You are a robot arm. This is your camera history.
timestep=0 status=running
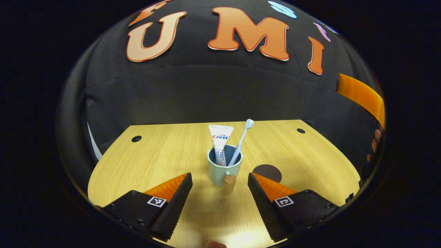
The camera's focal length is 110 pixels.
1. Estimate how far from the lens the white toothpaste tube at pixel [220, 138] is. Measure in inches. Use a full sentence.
The distance between the lens and the white toothpaste tube at pixel [220, 138] is 8.7 inches.
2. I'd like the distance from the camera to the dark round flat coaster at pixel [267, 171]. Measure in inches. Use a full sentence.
In camera coordinates, the dark round flat coaster at pixel [267, 171] has a depth of 11.9 inches.
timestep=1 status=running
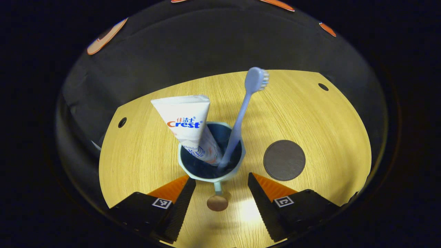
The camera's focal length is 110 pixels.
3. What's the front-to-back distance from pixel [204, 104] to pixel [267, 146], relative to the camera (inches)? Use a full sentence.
Seen from the camera, pixel [267, 146] lies further off than pixel [204, 104] by about 5.7 inches.
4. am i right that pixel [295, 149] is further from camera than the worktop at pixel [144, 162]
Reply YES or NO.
NO
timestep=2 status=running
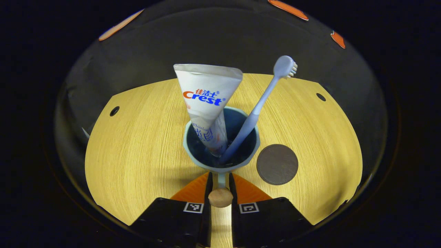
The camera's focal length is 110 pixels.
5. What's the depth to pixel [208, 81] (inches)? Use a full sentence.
The estimated depth of pixel [208, 81] from the camera is 2.7 inches.
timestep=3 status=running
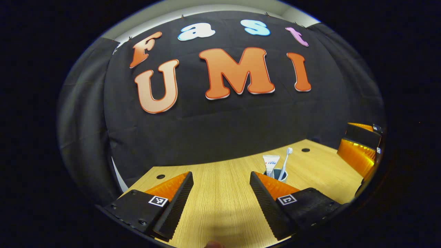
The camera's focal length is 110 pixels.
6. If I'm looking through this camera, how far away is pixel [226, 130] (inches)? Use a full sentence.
From the viewpoint of this photo, pixel [226, 130] is 22.7 inches away.
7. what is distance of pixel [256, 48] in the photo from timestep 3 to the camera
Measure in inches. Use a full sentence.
Looking through the camera, pixel [256, 48] in the photo from timestep 3 is about 18.0 inches away.
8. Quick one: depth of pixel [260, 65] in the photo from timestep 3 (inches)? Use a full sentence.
The camera sees pixel [260, 65] in the photo from timestep 3 at a depth of 19.0 inches.
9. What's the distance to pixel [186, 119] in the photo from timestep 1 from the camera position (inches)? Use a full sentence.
Seen from the camera, pixel [186, 119] in the photo from timestep 1 lies at a depth of 3.5 inches.
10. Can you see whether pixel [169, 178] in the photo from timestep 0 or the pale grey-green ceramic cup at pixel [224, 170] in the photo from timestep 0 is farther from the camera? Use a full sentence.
Out of pixel [169, 178] in the photo from timestep 0 and the pale grey-green ceramic cup at pixel [224, 170] in the photo from timestep 0, the one further from the camera is pixel [169, 178] in the photo from timestep 0.
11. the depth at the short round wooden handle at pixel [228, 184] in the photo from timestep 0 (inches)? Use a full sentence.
From the lens, the short round wooden handle at pixel [228, 184] in the photo from timestep 0 is about 7.3 inches away.
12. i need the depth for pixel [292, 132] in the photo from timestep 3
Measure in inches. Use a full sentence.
Seen from the camera, pixel [292, 132] in the photo from timestep 3 lies at a depth of 24.3 inches.
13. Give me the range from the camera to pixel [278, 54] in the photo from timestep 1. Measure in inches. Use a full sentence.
The range from the camera to pixel [278, 54] in the photo from timestep 1 is 12.4 inches.
